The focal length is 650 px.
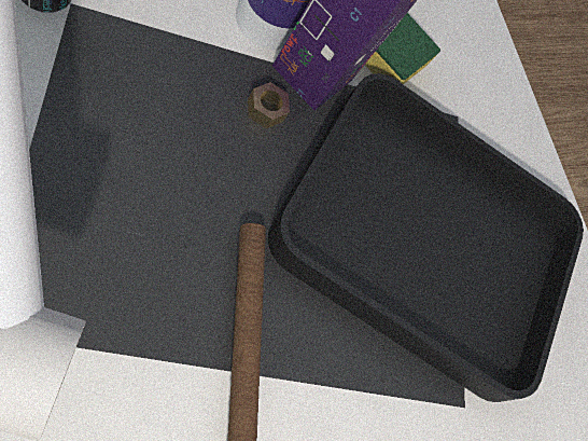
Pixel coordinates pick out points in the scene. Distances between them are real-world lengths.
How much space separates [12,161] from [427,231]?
19.28 inches

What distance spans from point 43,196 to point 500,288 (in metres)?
0.476

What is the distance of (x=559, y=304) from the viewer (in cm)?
68.5

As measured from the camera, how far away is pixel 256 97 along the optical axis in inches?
25.96

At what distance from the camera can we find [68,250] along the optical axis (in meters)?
0.559

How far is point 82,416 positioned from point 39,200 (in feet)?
0.623

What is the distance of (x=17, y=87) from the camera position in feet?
0.985

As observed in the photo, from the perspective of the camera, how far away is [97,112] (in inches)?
24.13

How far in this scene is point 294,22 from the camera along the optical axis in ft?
2.206

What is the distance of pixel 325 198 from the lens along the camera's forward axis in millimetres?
668

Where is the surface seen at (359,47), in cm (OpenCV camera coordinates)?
(6.1, -16.1, 60.3)

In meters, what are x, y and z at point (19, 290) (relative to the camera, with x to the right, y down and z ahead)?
(-0.127, 0.033, 0.298)

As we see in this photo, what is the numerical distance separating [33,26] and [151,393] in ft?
1.207

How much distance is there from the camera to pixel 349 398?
606mm

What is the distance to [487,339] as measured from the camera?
0.679m

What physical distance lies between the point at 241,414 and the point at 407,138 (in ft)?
1.190

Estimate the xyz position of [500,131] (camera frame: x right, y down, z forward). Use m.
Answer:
(0.251, -0.109, 0.794)
